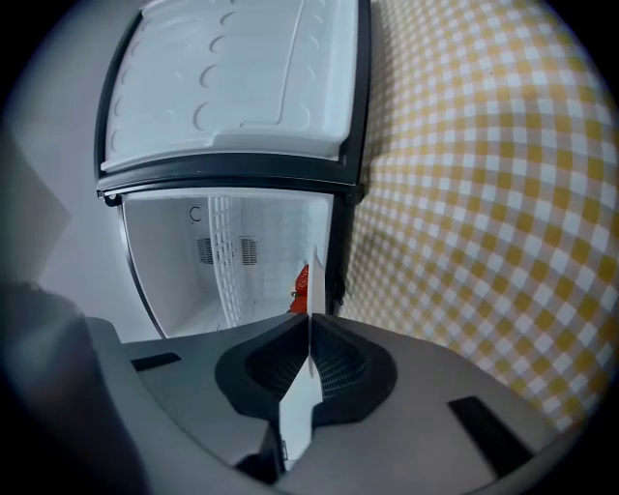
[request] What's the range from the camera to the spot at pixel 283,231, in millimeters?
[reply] 451 millimeters
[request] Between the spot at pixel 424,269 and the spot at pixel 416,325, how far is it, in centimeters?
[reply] 6.1 centimeters
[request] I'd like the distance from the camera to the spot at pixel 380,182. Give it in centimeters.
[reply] 18.4 centimeters
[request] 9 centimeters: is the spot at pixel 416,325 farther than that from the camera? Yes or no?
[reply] yes
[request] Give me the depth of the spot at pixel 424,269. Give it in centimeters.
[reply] 12.1 centimeters
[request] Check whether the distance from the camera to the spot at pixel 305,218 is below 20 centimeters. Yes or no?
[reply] no
